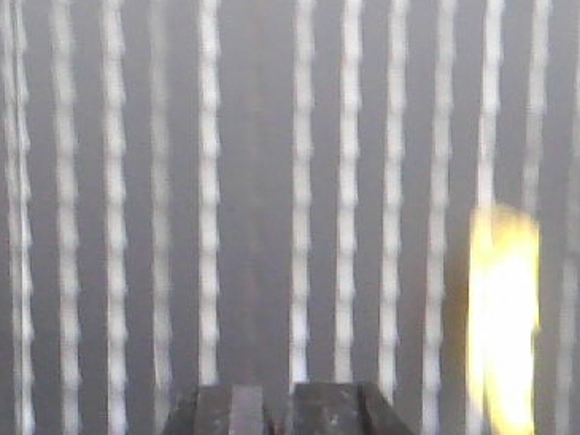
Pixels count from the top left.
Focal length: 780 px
Range to the spot at (464, 67) (millimeters)?
Answer: Approximately 279mm
Range to the spot at (347, 192) (millimeters)?
Answer: Approximately 278mm
Range to the spot at (402, 32) (millimeters)?
Answer: Approximately 276mm
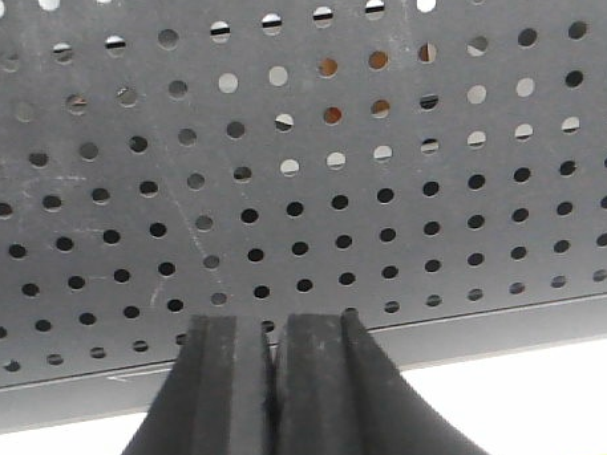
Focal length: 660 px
Range to the spot at (307, 124) (millimeters)?
Answer: Approximately 212mm
Range to the spot at (161, 295) (millimeters)?
Answer: Approximately 239mm
Range to the spot at (534, 418) (millimeters)?
Answer: Approximately 271mm
